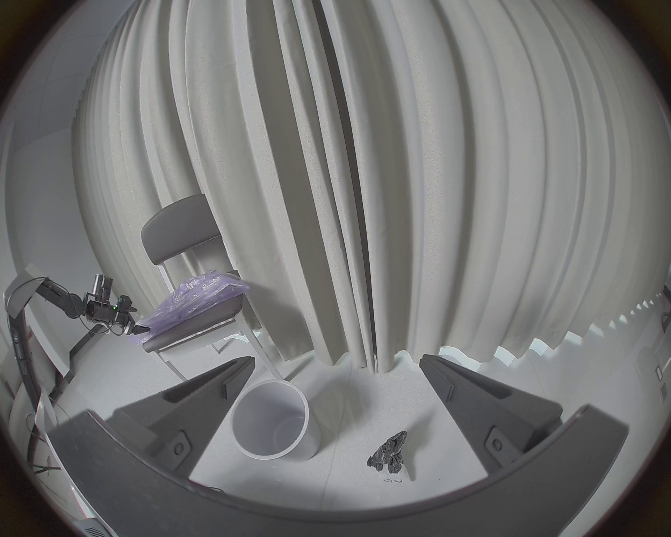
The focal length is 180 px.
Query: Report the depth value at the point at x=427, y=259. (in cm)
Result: approx. 43.2 cm
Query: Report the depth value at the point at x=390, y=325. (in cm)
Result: approx. 52.3 cm
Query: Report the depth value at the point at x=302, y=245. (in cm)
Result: approx. 47.5 cm
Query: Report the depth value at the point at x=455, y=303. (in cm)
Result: approx. 51.0 cm
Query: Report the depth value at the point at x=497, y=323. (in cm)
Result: approx. 44.4 cm
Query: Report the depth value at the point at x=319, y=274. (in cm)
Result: approx. 54.9 cm
